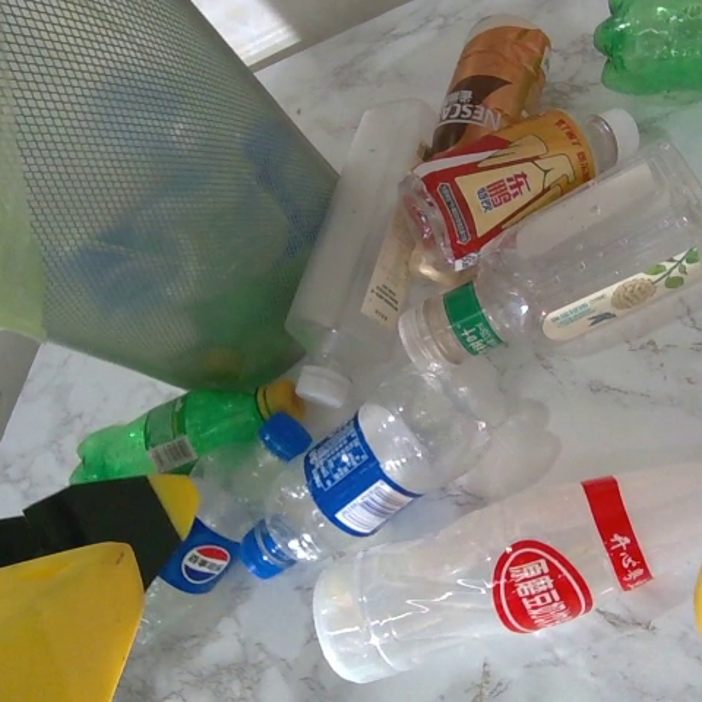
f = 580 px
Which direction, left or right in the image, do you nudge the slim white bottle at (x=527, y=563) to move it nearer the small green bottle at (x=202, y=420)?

left

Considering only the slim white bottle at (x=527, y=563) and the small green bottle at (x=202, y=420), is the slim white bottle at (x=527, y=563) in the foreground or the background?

the foreground

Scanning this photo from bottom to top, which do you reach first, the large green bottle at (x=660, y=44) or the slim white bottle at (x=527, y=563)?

the slim white bottle

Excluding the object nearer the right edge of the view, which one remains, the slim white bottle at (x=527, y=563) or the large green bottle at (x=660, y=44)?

the slim white bottle

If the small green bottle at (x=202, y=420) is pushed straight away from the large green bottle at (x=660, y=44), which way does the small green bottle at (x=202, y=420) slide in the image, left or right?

left

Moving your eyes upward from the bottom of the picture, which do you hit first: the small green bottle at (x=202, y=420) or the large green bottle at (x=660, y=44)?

the small green bottle

